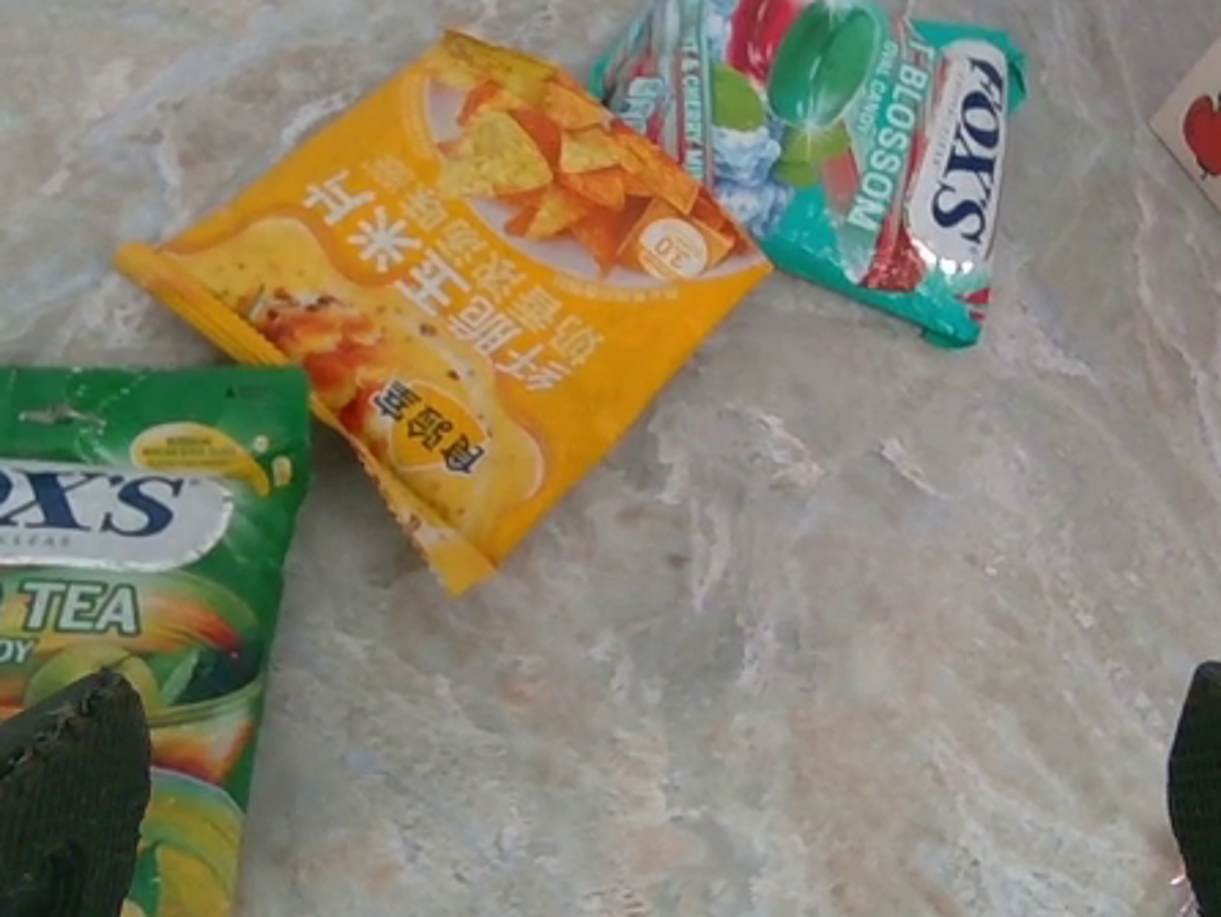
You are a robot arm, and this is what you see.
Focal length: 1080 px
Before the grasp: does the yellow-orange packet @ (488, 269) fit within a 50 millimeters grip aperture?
nope

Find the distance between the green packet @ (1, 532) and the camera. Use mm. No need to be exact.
roughly 232 millimeters

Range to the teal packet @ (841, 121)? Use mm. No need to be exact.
roughly 348 millimeters

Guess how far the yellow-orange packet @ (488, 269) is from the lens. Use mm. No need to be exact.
roughly 307 millimeters

